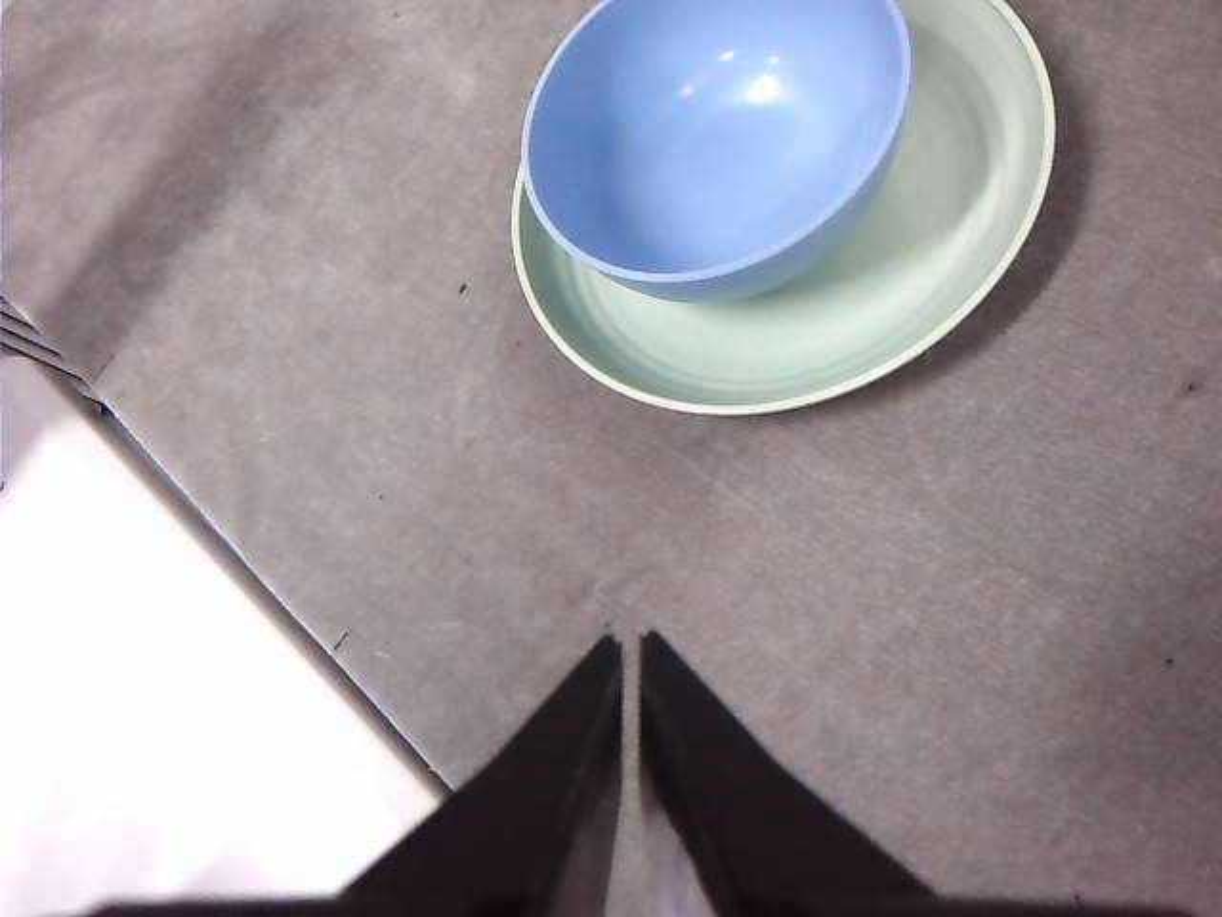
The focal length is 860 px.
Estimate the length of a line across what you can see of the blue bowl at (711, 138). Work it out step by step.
Physical size ≈ 13.3 cm
Edge pixels: (524, 149), (890, 149)
Apparent size = 890 - 524 = 366 px
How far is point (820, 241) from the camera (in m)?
0.280
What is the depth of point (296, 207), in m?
0.442
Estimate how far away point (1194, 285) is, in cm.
27.8
